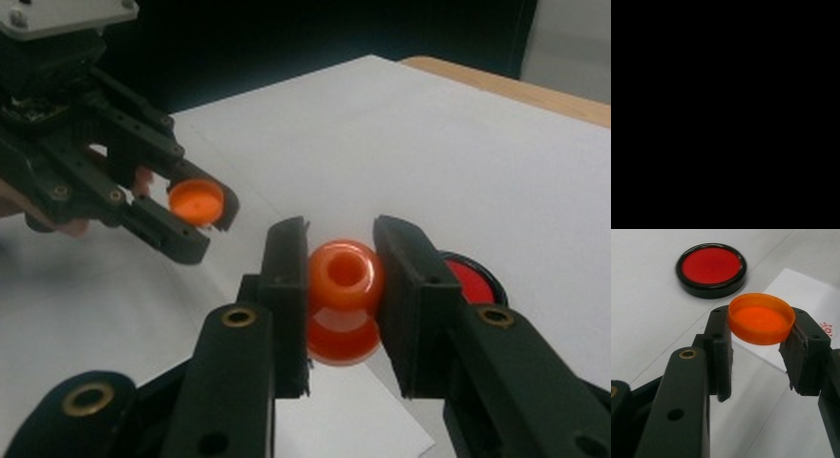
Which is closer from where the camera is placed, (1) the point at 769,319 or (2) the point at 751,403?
(1) the point at 769,319

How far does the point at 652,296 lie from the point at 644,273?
0.117ft

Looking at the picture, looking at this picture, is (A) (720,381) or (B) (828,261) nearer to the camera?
(A) (720,381)

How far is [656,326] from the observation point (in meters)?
0.180

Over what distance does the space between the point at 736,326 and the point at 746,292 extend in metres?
0.131

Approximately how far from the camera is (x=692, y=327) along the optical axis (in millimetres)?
177

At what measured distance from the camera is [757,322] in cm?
7.6

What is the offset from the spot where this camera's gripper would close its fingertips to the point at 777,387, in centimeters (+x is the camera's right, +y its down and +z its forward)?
(2.3, 3.6, 3.8)

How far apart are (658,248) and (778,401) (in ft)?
0.688

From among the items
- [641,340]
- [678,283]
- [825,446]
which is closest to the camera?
[825,446]

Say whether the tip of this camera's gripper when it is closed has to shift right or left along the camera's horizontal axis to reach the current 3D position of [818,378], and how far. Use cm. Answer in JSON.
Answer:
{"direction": "right", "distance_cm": 1.7}

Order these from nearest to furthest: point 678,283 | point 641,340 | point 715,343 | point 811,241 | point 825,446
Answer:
1. point 715,343
2. point 825,446
3. point 641,340
4. point 678,283
5. point 811,241

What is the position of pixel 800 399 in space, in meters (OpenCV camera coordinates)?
(0.052, 0.039, 0.140)

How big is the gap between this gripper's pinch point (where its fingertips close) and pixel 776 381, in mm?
57

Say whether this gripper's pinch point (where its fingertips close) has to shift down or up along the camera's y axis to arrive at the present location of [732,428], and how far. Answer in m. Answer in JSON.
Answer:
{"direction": "down", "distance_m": 0.059}

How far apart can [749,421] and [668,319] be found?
0.108 meters

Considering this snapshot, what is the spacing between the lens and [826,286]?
19.6cm

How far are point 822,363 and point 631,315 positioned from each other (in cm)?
17.1

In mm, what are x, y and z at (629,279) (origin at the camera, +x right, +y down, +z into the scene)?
(-95, -64, 214)

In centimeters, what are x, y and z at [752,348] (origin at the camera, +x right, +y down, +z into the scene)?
(2.2, 0.4, 16.3)

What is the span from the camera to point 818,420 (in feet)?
0.431

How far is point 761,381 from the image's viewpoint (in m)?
0.149

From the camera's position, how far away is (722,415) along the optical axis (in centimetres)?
13.8

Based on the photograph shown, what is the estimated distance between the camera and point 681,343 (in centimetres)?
17.0

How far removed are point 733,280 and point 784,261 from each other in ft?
0.235

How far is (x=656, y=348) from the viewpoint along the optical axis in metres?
0.168
